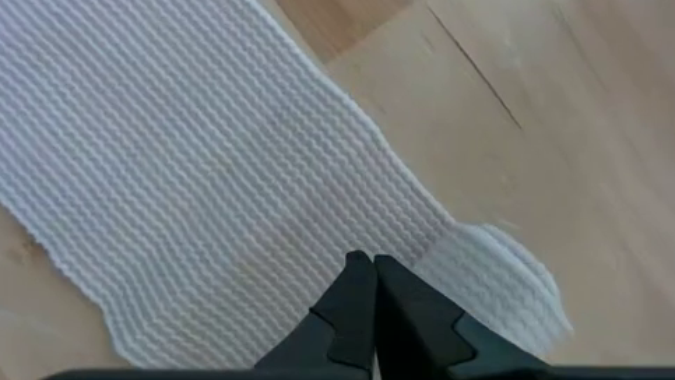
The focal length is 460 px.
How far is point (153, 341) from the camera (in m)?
0.141
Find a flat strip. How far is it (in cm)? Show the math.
Location: (176, 132)
Edge pixels: (86, 296), (308, 58)
Size in the image = sqrt((308 - 86)^2 + (296 - 58)^2) = 325 px
Physical size: about 10.4 cm
Depth = focal length * physical size / size in the image = 460 * 10.4 / 325 = 14.7 cm
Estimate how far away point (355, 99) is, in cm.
14.8
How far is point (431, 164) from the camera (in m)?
0.149
